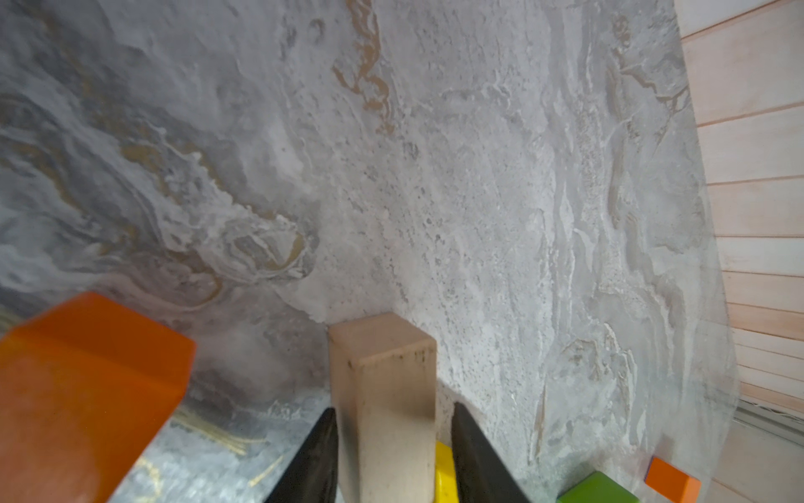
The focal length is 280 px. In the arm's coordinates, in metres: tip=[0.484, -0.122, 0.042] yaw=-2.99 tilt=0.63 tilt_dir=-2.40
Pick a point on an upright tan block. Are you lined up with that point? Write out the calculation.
Upright tan block: at (383, 370)
Spot straight below the gripper: (394, 416)
Error right in the picture ~ -0.007 m
Error up in the picture ~ 0.020 m
Picture right, in the arm's axes = (cos(yaw), sin(yaw)) = (cos(-2.99), sin(-2.99)) = (-0.989, -0.151)
Picture up, in the arm's axes = (-sin(yaw), cos(yaw)) = (0.151, -0.989)
Move = error right * picture right + error up * picture up = -0.007 * (-0.989, -0.151) + 0.020 * (0.151, -0.989) = (0.010, -0.019) m
Target = tip + move = (0.484, -0.122) + (0.010, -0.019) = (0.494, -0.141) m
Distance to move = sqrt(0.010**2 + (-0.019)**2) = 0.021 m
Lined up (within 0.02 m)? 0.021 >= 0.02, so no
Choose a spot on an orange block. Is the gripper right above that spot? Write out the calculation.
Orange block: at (88, 384)
Spot straight below the gripper: (394, 416)
Error right in the picture ~ -0.070 m
Error up in the picture ~ 0.033 m
Picture right, in the arm's axes = (cos(yaw), sin(yaw)) = (cos(-2.99), sin(-2.99)) = (-0.989, -0.151)
Picture up, in the arm's axes = (-sin(yaw), cos(yaw)) = (0.151, -0.989)
Move = error right * picture right + error up * picture up = -0.070 * (-0.989, -0.151) + 0.033 * (0.151, -0.989) = (0.074, -0.022) m
Target = tip + move = (0.484, -0.122) + (0.074, -0.022) = (0.558, -0.144) m
Distance to move = sqrt(0.074**2 + (-0.022)**2) = 0.077 m
Lined up (within 0.02 m)? 0.077 >= 0.02, so no
